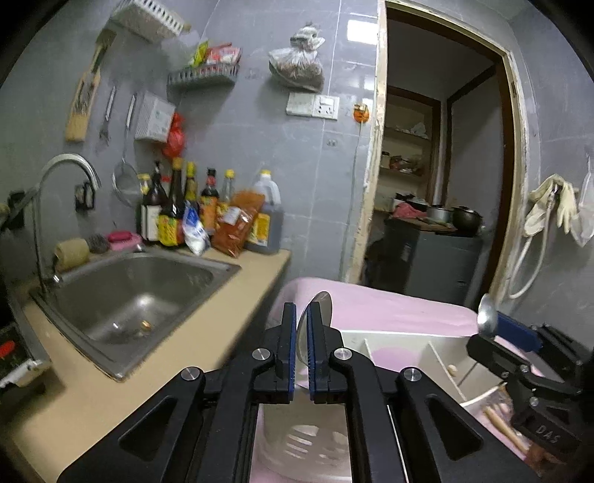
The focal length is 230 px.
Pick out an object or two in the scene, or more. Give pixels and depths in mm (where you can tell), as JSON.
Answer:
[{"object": "doorway", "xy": [438, 178], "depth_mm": 1675}, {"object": "tan counter", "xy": [167, 367], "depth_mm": 209}, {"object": "steel spoon", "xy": [325, 308]}, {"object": "steel sink", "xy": [130, 293], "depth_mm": 499}]

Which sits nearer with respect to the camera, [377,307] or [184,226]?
[377,307]

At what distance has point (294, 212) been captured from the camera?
2.431 feet

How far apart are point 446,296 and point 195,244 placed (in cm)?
129.8

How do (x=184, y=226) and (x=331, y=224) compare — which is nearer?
(x=184, y=226)

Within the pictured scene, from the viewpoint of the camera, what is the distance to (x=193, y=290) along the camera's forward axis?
1.767ft

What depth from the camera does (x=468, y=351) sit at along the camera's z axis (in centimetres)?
11.0

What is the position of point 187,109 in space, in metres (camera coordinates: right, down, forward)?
(-0.432, -0.550, 0.688)

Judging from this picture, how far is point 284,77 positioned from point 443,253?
1.11 meters

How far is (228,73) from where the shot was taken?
56.9 centimetres

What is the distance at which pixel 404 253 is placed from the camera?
3.881 ft

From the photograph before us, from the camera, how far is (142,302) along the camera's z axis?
0.52 m

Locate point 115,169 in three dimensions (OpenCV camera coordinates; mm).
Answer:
(-552, -245, 489)

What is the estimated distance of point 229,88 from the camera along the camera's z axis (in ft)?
2.15

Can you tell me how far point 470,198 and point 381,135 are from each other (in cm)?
104.1

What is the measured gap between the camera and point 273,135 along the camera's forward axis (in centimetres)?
68.5

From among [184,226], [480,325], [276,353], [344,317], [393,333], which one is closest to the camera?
[276,353]

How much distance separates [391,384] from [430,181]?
2.11 m
